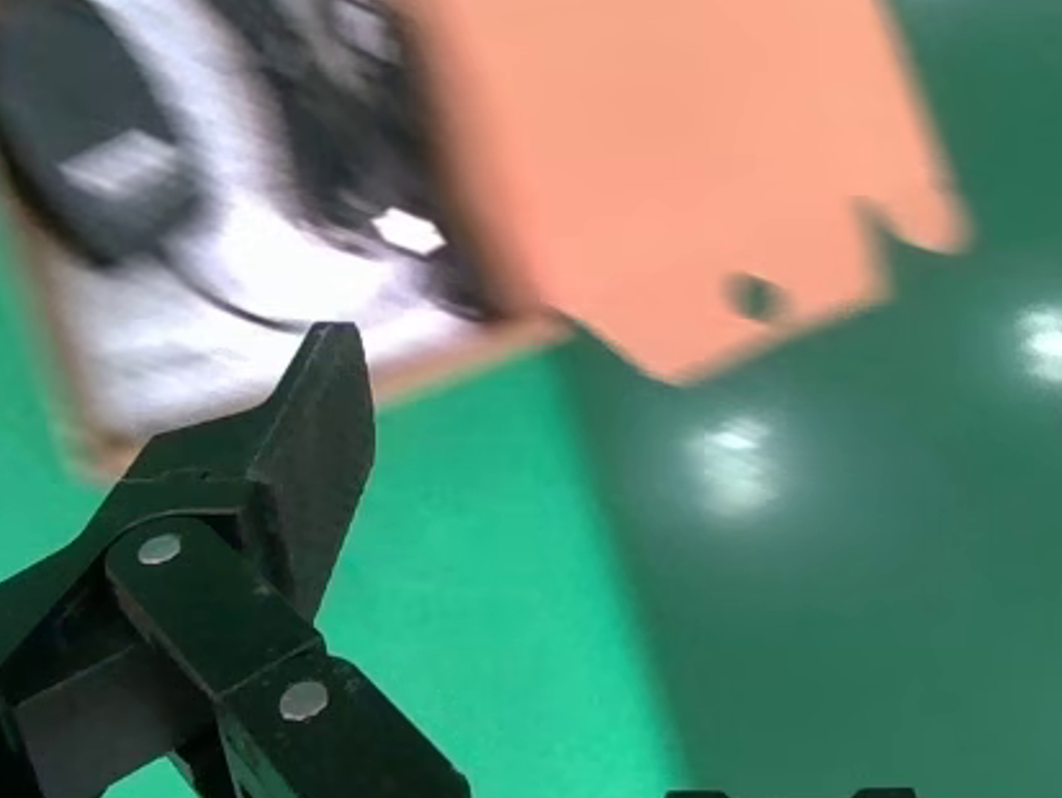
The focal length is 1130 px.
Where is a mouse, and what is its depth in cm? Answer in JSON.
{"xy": [86, 135], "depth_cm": 40.1}
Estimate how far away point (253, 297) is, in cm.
43.2
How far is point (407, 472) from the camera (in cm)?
45.6
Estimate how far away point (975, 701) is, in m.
0.610
